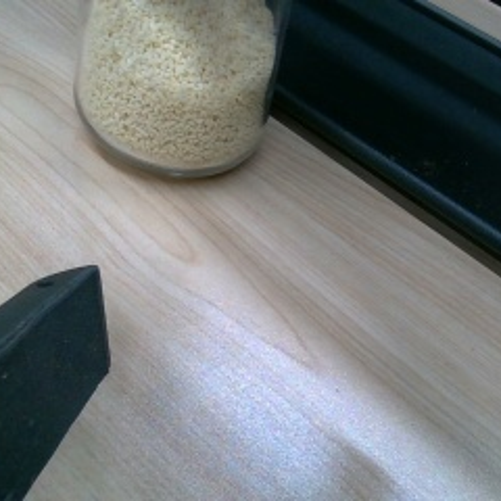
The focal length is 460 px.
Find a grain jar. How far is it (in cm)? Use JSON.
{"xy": [178, 78], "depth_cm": 13.2}
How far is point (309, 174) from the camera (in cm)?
17.7
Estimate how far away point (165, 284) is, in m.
0.128
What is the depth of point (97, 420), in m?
0.101
